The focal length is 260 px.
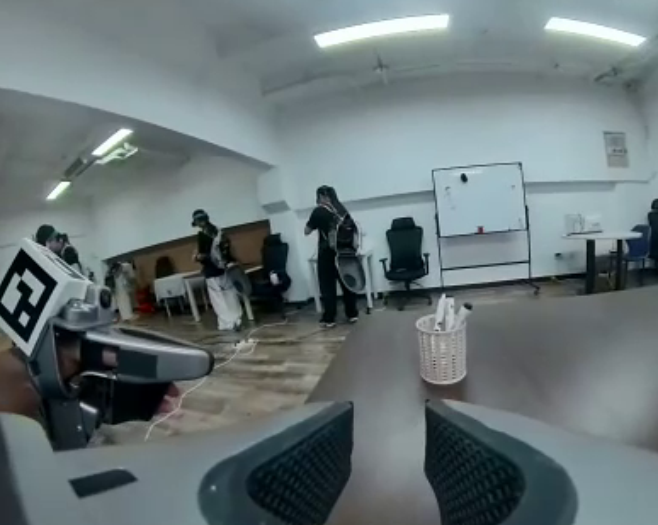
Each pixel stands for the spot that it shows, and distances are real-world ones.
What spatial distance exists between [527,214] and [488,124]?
136.1 cm

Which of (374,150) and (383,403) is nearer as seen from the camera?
(383,403)

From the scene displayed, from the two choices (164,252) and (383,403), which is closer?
(383,403)

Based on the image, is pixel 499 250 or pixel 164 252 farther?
pixel 164 252

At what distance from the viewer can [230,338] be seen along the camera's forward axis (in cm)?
308.4

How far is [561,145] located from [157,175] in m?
6.981

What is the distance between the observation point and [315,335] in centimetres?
278.1

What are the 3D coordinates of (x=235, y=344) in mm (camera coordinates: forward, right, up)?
(2894, -1094, -917)

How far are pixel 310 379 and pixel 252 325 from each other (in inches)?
71.45

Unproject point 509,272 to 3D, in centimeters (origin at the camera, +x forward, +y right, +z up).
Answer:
(300.5, 248.2, -12.5)

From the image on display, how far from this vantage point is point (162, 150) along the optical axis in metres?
3.999

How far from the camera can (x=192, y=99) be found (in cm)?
231.7

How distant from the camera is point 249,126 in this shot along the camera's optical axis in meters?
3.176

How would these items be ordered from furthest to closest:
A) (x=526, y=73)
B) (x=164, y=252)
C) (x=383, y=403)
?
(x=164, y=252) > (x=526, y=73) > (x=383, y=403)

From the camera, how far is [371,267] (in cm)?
370.1

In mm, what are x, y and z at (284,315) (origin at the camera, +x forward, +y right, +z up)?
(3644, -635, -736)

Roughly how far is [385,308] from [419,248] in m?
0.943

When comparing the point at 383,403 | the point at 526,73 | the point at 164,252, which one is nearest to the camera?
the point at 383,403

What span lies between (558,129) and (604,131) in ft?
2.688

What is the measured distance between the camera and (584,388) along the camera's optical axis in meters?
0.243

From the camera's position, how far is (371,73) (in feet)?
9.870

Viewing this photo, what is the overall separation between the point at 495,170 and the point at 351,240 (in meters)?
2.116

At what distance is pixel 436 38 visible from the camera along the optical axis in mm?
2361
